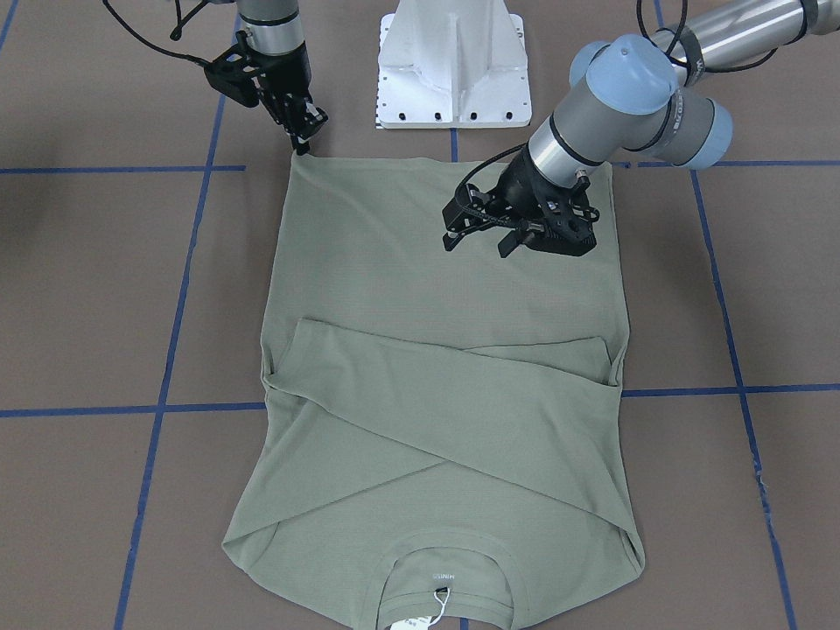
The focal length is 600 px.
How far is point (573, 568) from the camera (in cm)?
74.9
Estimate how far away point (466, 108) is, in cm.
102.4
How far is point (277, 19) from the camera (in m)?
0.764
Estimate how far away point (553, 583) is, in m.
0.737
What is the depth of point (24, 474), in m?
0.770
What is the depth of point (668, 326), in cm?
89.3
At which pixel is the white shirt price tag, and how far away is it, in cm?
(416, 622), 71.5 cm
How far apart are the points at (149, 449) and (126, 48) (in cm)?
73.6
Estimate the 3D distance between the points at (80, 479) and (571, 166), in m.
0.723
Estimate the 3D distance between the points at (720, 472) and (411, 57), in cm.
82.4
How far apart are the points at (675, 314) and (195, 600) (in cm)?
73.6
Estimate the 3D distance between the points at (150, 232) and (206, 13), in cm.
48.0
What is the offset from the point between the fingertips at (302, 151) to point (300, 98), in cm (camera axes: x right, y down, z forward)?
3.4, -4.5, -11.1
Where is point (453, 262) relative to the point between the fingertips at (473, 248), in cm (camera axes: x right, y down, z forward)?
-3.6, 0.8, 12.7
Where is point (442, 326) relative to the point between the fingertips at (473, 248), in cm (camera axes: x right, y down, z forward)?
-4.9, 10.4, 8.6
